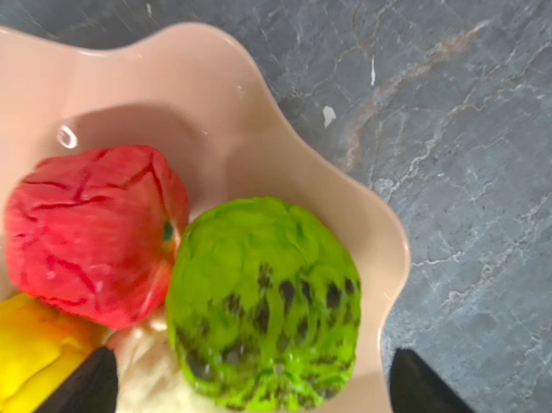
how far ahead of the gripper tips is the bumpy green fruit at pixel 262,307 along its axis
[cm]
1.8
